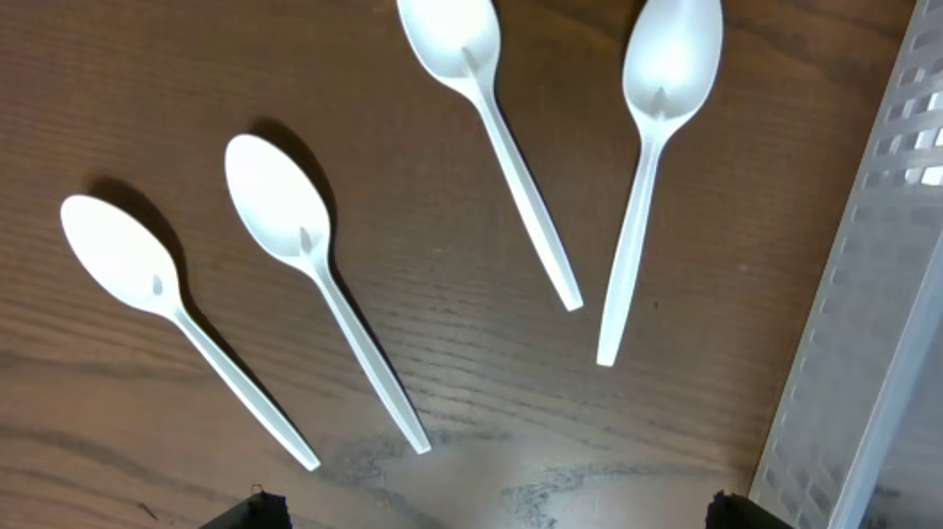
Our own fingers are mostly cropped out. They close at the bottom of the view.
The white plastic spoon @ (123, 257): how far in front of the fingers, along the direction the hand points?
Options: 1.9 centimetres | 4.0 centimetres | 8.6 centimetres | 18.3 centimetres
18.3 centimetres
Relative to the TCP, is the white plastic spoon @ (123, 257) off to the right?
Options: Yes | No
No
